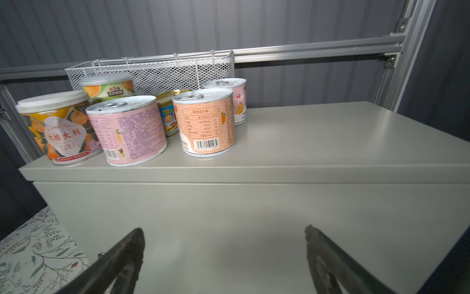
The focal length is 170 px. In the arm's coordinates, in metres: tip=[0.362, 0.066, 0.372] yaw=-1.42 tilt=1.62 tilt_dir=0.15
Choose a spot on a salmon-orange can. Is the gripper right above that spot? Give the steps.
Salmon-orange can: pixel (203, 107)
Spot straight below the gripper: (225, 252)
Error right in the image ≈ -0.019 m
Error up in the image ≈ 0.107 m
Image right, in the arm's axes = (cos(yaw), sin(yaw)) = (cos(-1.42), sin(-1.42)) = (0.150, -0.989)
Image up, in the arm's axes = (-sin(yaw), cos(yaw)) = (0.989, 0.150)
Move = error right × image right + error up × image up = -0.019 × (0.150, -0.989) + 0.107 × (0.989, 0.150) = (0.103, 0.035) m
Goal = tip + move = (0.362, 0.066) + (0.103, 0.035) = (0.465, 0.101) m
Length of the move = √(0.103² + 0.035²) = 0.109 m
Lined up (within 0.02 m)? 0.109 ≥ 0.02, so no
